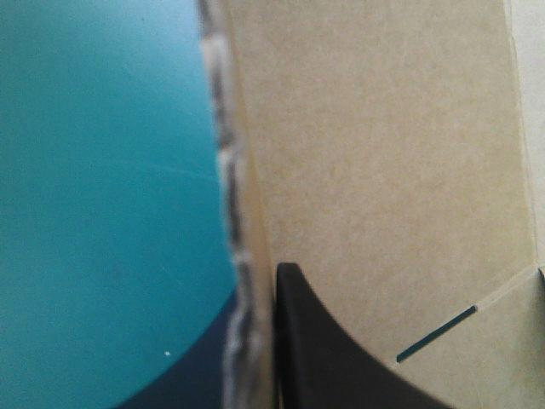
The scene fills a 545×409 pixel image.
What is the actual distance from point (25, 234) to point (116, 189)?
0.101 metres

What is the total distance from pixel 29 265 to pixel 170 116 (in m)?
0.187

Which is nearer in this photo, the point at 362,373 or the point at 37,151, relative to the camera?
the point at 362,373

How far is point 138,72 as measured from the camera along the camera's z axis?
1.079ft

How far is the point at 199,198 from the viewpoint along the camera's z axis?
31.9 centimetres

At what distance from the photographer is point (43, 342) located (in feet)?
1.217

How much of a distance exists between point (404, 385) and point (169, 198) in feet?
0.922

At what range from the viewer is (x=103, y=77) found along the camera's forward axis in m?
0.338

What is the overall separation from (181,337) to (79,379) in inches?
4.29

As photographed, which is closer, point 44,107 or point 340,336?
point 340,336

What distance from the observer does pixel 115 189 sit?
0.341m

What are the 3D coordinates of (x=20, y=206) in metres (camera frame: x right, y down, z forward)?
(-0.216, 0.020, 0.369)

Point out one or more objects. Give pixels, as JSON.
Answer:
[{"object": "box", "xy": [383, 152]}]

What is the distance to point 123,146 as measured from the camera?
336 millimetres

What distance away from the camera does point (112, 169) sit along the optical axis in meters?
0.340

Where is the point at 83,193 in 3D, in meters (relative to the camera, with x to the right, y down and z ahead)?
(-0.153, 0.009, 0.350)

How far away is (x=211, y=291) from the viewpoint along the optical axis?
1.049ft
